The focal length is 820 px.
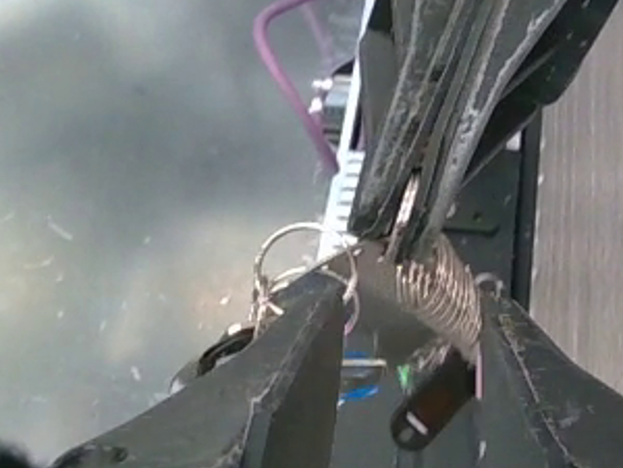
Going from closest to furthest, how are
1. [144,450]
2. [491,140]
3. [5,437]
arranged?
[144,450] → [491,140] → [5,437]

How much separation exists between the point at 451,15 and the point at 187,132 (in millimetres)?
446

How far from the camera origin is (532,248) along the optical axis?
523 mm

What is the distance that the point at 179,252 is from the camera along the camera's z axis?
0.561m

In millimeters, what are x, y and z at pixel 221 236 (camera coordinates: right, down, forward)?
(-59, 1, 562)

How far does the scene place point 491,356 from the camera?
11.8cm

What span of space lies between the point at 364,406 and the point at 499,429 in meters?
0.395

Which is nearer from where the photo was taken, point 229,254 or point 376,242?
point 376,242

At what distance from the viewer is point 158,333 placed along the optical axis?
1.761 feet

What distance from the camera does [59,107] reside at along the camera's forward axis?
2.086ft

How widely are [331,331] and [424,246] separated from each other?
0.171ft

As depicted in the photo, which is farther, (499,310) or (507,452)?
(499,310)

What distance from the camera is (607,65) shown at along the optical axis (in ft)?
1.890

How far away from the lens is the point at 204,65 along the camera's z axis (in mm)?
632

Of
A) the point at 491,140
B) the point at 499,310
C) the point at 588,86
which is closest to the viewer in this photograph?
the point at 499,310

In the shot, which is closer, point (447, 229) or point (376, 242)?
point (376, 242)

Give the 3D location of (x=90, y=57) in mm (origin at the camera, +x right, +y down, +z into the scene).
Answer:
(-169, -137, 654)

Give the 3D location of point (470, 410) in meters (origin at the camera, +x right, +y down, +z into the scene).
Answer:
(0.096, 0.106, 0.484)

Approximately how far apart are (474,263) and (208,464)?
18.29 inches

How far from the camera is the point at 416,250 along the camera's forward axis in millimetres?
180

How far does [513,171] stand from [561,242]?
0.197ft

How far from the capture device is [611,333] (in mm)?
489

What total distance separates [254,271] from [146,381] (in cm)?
9.7
